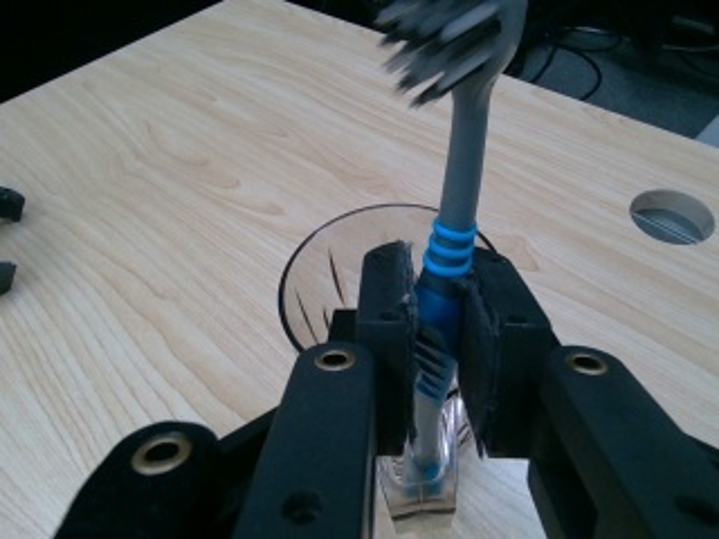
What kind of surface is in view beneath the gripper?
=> It is a light wood-grain tabletop with a round hole in it.
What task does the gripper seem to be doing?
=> It seems to be putting a toothbrush into a clear cup or taking it out.
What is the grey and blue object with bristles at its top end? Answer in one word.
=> Toothbrush
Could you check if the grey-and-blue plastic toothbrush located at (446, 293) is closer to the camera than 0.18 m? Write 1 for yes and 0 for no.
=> 1
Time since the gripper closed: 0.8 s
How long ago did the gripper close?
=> 0.8 s ago
